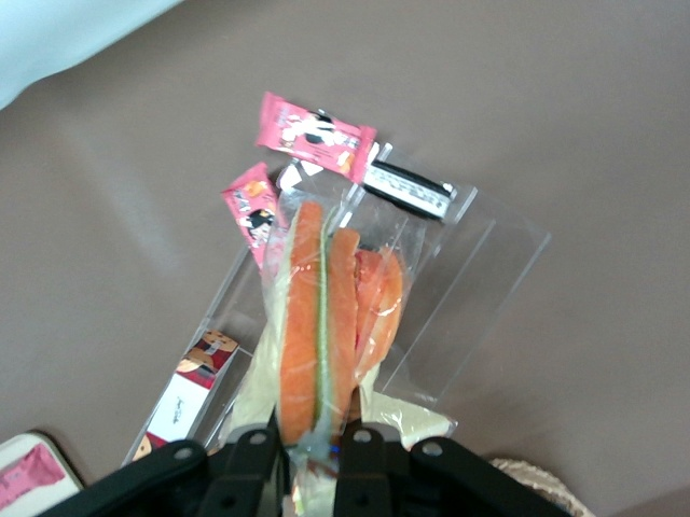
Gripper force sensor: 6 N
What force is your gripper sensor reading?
My gripper force sensor is reading 6 N.
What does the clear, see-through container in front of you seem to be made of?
It seems to be made of transparent plastic.
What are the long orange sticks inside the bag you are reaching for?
They look like sticks of carrot.
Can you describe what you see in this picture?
A black gripper is at a clear bag of cut vegetables, which lies with small pink packets and a transparent container on a plain greyish-brown surface.
What is the depth value of the spot at (323, 322)?
5.5 in
